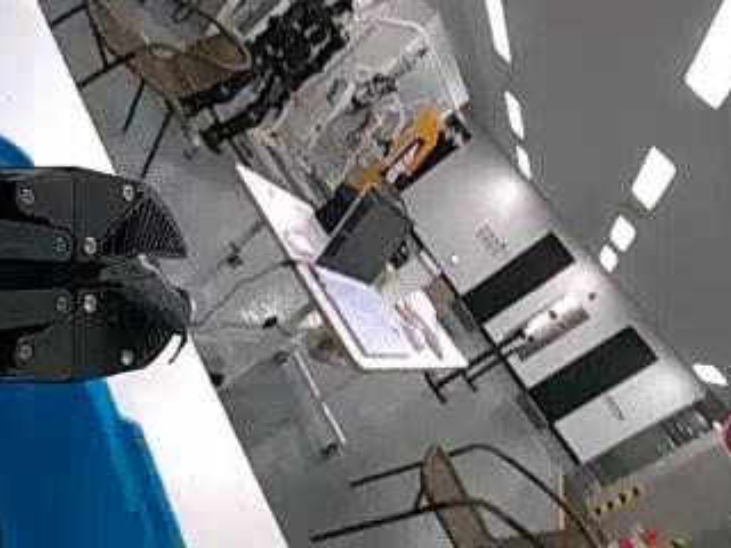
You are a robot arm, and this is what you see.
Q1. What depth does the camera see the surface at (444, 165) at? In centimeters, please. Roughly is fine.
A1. Roughly 855 centimeters.

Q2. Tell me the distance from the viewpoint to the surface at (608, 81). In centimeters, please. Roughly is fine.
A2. 420 centimeters.

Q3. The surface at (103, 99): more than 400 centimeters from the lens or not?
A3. No.

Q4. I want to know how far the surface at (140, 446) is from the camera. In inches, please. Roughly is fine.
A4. Looks like 10 inches.

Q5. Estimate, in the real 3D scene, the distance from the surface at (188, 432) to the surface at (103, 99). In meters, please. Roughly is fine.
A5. Just about 2.73 meters.

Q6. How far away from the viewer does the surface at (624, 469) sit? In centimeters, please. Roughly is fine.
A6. Depth: 851 centimeters.

